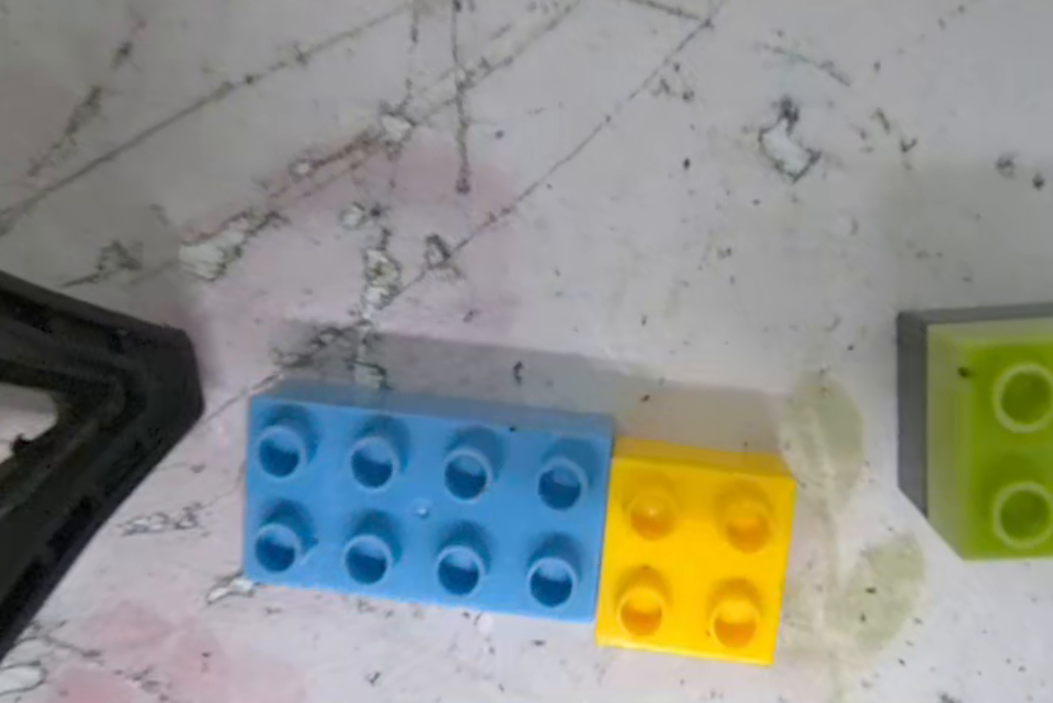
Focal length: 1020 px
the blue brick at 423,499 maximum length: 2.5 inches
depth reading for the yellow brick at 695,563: 6.9 inches
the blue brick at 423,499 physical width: 1.3 inches
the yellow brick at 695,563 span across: 1.2 inches
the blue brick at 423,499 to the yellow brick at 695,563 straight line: 1.9 inches
